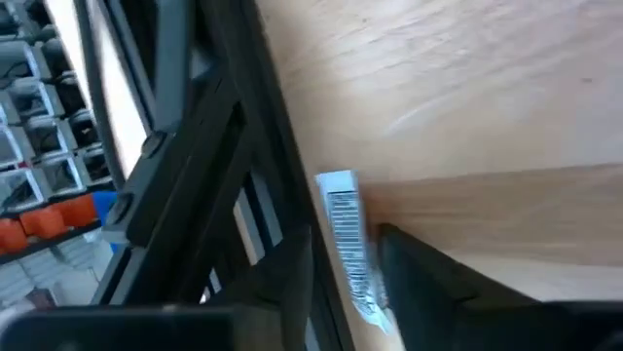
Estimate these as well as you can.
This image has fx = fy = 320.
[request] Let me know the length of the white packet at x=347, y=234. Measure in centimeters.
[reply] 5.6 cm.
